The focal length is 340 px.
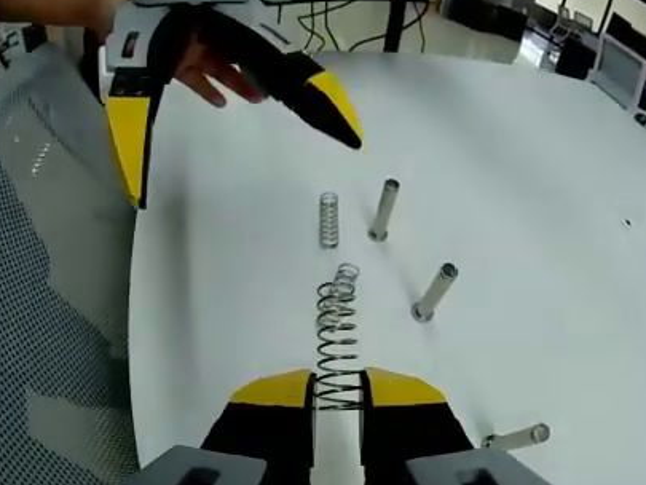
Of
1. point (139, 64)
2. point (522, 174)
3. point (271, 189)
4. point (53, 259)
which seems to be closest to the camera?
point (139, 64)

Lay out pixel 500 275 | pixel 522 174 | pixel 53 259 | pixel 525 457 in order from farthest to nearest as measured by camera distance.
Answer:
pixel 522 174 > pixel 500 275 > pixel 53 259 > pixel 525 457

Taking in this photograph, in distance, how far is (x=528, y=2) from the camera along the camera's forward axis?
3600mm

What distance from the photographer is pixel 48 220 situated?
193mm

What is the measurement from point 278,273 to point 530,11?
617.1 cm

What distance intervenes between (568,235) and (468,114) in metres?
0.238

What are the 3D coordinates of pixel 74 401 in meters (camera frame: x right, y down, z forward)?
(-0.169, 0.111, 0.165)

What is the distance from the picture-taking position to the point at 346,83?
1.519ft

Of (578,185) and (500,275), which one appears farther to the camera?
(578,185)

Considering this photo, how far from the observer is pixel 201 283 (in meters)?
0.241

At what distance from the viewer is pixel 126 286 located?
256 millimetres

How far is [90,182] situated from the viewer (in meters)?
0.246

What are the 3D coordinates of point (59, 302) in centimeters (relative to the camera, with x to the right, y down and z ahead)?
(-18.9, 4.6, 18.6)

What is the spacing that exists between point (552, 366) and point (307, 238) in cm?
23.0

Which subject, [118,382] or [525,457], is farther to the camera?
[118,382]

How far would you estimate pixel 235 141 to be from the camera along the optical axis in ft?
1.160

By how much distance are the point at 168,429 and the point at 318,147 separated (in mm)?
301

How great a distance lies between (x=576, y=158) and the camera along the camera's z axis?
0.411m

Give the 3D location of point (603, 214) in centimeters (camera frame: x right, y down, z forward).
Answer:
(37.3, -3.1, 33.5)

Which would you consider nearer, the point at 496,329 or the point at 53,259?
the point at 53,259

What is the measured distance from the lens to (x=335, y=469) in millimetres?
168

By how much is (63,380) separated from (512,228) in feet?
1.331

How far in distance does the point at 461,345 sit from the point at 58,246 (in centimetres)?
30.8
